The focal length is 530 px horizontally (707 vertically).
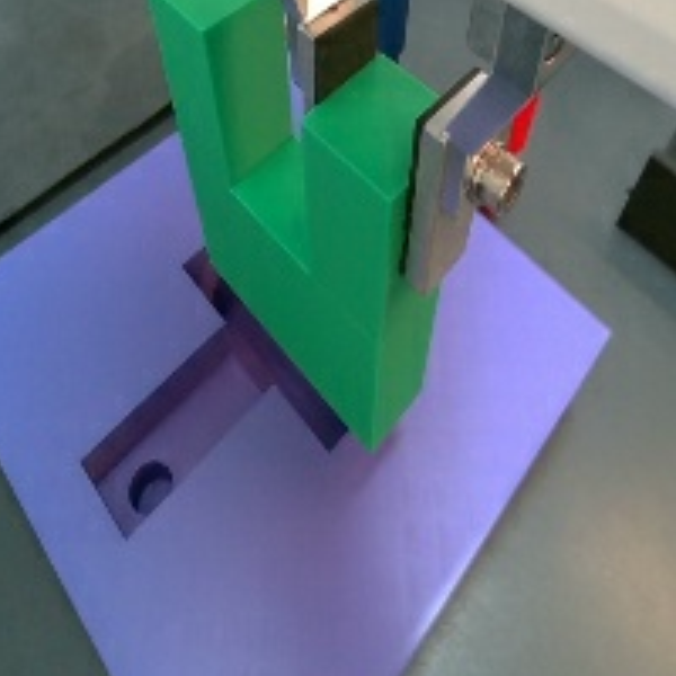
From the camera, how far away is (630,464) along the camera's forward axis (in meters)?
0.283

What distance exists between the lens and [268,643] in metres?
0.191

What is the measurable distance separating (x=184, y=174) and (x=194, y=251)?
43mm

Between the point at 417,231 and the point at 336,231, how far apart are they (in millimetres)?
26

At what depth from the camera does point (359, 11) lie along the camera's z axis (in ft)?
0.432

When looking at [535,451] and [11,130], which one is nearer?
[535,451]

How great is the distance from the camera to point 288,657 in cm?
18.9

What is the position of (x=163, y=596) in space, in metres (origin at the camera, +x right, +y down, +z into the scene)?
(-0.064, 0.071, 0.196)

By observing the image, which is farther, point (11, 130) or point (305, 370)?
point (11, 130)

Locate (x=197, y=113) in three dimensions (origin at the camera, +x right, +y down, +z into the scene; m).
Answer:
(-0.047, -0.057, 0.178)

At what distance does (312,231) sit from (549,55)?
0.250 feet

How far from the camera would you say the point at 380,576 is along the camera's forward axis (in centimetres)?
20.2

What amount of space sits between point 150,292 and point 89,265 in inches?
1.32

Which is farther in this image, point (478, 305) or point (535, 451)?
point (478, 305)

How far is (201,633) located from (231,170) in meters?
0.124

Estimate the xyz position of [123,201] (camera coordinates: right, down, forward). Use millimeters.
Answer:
(-112, -54, 277)

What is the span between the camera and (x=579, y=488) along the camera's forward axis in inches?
10.90

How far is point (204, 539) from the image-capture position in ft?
0.674

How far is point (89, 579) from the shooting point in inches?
7.77

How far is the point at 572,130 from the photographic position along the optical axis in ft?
1.312

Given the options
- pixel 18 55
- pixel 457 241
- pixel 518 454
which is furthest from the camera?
pixel 18 55

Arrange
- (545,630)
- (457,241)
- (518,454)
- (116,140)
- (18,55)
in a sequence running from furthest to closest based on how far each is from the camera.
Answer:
1. (116,140)
2. (18,55)
3. (545,630)
4. (518,454)
5. (457,241)

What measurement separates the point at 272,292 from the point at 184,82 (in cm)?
6.2
